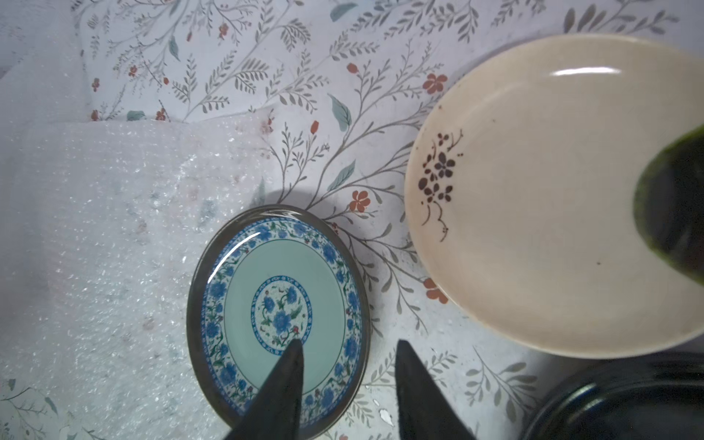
What's the range from the camera to the cream plate at pixel <552, 209> (mm)? -> about 139 millimeters
What's the camera's distance to point <575, 135> (mm)? -> about 138 millimeters
Next: point <168, 152> or point <382, 337>, which is closer to the camera? -> point <382, 337>
Tell me if point <476, 97> is farther away than point <227, 377>. Write 1 for yes and 0 for no. -> 0
Order point <518, 91> and point <384, 30> by distance to the camera: which is closest? -> point <518, 91>
